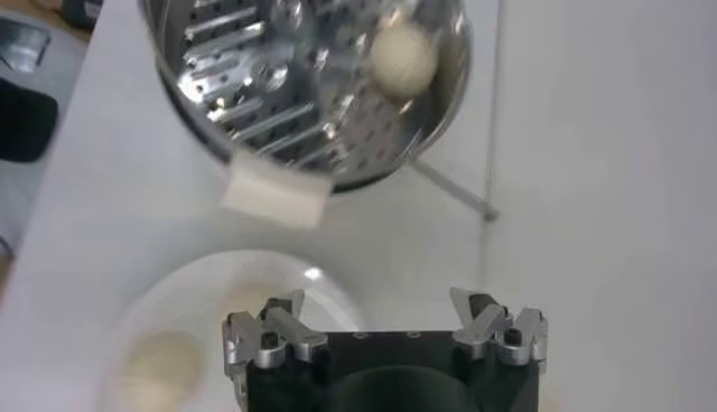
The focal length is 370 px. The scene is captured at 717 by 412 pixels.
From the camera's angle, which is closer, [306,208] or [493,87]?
[306,208]

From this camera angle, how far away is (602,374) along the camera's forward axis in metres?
0.650

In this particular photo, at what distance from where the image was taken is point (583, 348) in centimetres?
64.4

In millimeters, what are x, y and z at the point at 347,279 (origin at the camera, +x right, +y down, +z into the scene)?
(-20, 94, 524)

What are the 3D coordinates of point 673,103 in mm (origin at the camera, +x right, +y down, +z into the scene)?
(715, -250, 837)

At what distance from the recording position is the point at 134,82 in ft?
1.545

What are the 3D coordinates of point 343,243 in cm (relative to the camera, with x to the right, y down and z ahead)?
(-2.6, 4.4, 52.9)

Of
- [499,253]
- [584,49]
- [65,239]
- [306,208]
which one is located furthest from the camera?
[584,49]

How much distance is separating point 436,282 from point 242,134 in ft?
1.182

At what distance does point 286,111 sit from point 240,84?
0.169ft

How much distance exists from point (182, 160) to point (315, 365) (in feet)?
1.346

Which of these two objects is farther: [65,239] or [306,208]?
[65,239]

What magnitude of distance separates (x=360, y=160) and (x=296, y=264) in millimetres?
179

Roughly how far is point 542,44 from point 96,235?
814mm

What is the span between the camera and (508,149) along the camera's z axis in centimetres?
64.9

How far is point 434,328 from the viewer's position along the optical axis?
557mm

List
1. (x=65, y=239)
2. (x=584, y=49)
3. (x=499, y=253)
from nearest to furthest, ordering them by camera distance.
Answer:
1. (x=65, y=239)
2. (x=499, y=253)
3. (x=584, y=49)

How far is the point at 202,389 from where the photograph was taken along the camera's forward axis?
0.441 metres

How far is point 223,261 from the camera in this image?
464mm

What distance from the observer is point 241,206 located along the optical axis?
1.158 feet

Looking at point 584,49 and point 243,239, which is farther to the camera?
point 584,49

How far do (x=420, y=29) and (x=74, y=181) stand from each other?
17.28 inches

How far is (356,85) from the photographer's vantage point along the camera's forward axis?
413 millimetres
